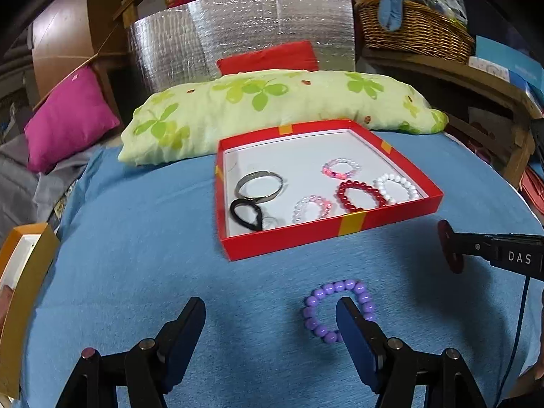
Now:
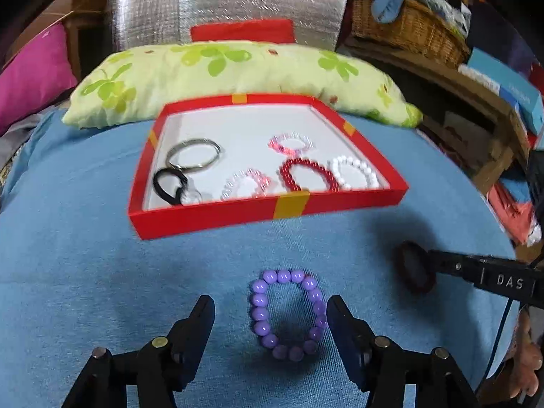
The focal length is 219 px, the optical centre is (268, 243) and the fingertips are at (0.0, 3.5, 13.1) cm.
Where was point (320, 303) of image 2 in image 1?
[370, 304]
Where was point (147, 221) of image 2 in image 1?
[236, 244]
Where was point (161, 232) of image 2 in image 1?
[247, 253]
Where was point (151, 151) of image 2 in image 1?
[221, 184]
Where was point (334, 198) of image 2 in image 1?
[384, 213]
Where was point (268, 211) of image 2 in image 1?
[334, 229]
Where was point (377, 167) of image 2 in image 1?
[415, 179]
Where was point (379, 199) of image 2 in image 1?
[420, 208]
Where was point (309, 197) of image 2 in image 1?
[365, 214]
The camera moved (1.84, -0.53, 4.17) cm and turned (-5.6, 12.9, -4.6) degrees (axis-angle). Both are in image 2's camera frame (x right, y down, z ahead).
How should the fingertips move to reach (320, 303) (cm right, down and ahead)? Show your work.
Match in image 1: (370, 304)
Lens distortion: too large to triangulate
Depth by eye ≈ 14.1 cm
Right of the camera ≈ 3.5 cm
Down from the camera ≈ 4.1 cm
From the fingertips = (right, down, depth) − fingertips = (3.5, 4.1, 14.1) − (0.0, 3.5, 13.1) = (3.5, 0.6, 1.0) cm
If I closed now, would that point be between the fingertips? maybe
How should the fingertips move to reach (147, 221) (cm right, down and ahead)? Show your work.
Match in image 1: (236, 244)
Lens distortion: too large to triangulate
Depth by eye ≈ 14.3 cm
Right of the camera ≈ -9.0 cm
Down from the camera ≈ -1.7 cm
From the fingertips = (right, down, depth) − fingertips = (-9.0, -1.7, 14.3) − (0.0, 3.5, 13.1) = (-9.0, -5.2, 1.2) cm
If I closed now, would that point be between the fingertips? no
